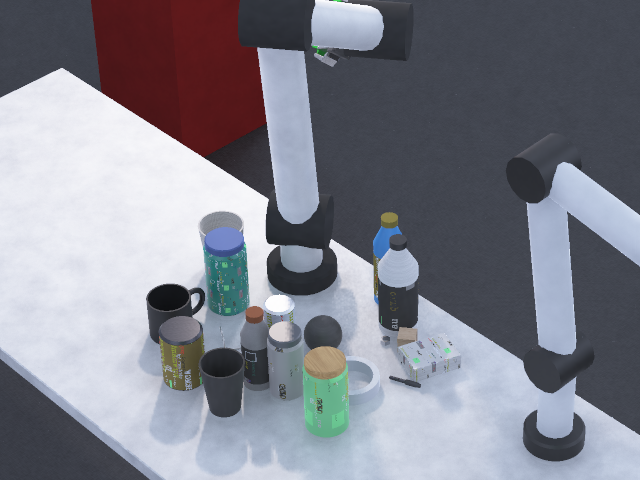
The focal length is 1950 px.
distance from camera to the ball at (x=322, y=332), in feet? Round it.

11 feet

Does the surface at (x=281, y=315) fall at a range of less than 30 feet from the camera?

yes

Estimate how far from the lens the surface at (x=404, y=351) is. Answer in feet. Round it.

11 feet

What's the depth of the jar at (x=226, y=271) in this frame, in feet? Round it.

11 feet

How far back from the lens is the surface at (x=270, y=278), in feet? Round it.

12 feet

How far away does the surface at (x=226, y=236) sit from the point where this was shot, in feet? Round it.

11 feet

